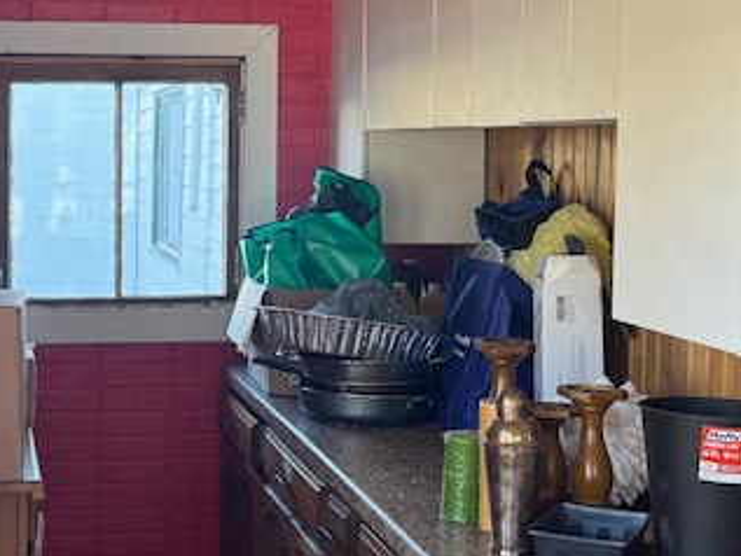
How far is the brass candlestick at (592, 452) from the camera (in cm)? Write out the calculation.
Endpoints: (593, 384), (589, 506)
Physical size: about 19.7 cm
Size in the image = sqrt((593 - 589)^2 + (506 - 384)^2) = 122 px
Focal length: about 1370 px
Distance from the camera = focal length * physical size / size in the image = 1370 * 19.7 / 122 = 221.2 cm
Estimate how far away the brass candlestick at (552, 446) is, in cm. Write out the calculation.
Endpoints: (549, 401), (549, 504)
Physical size: about 17.5 cm
Size in the image = 504 - 401 = 103 px
Distance from the camera = focal length * physical size / size in the image = 1370 * 17.5 / 103 = 232.8 cm
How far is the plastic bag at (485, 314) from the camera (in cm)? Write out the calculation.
Endpoints: (475, 255), (467, 429)
Physical size: about 38.7 cm
Size in the image = sqrt((475 - 467)^2 + (429 - 255)^2) = 174 px
Distance from the camera = focal length * physical size / size in the image = 1370 * 38.7 / 174 = 304.7 cm
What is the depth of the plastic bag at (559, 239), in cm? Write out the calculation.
Endpoints: (507, 257), (611, 257)
Physical size: about 22.1 cm
Size in the image = 611 - 507 = 104 px
Distance from the camera = focal length * physical size / size in the image = 1370 * 22.1 / 104 = 291.1 cm
